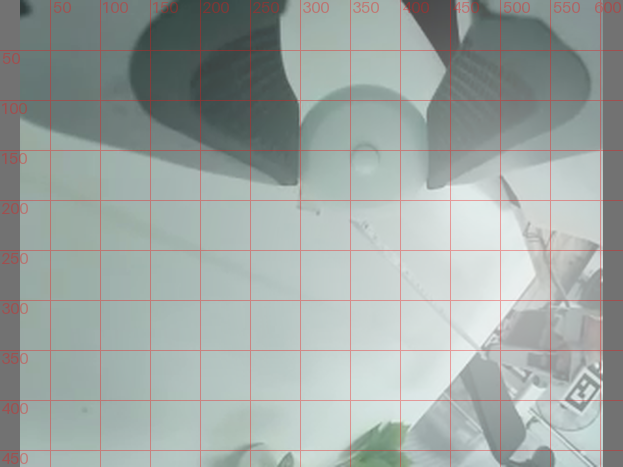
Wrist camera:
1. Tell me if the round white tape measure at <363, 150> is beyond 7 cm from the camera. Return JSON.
{"value": true}
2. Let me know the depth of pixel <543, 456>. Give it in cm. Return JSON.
{"value_cm": 65.1}
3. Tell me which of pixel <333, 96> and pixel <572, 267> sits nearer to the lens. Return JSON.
{"value": "pixel <333, 96>"}
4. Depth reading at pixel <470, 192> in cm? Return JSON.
{"value_cm": 31.4}
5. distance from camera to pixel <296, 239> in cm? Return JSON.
{"value_cm": 23.8}
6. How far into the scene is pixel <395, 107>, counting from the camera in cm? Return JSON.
{"value_cm": 10.0}
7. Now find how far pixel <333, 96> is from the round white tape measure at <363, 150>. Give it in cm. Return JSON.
{"value_cm": 2.3}
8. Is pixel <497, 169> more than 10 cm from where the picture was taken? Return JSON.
{"value": false}
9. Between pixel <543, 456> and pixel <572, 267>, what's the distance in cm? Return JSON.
{"value_cm": 358.4}
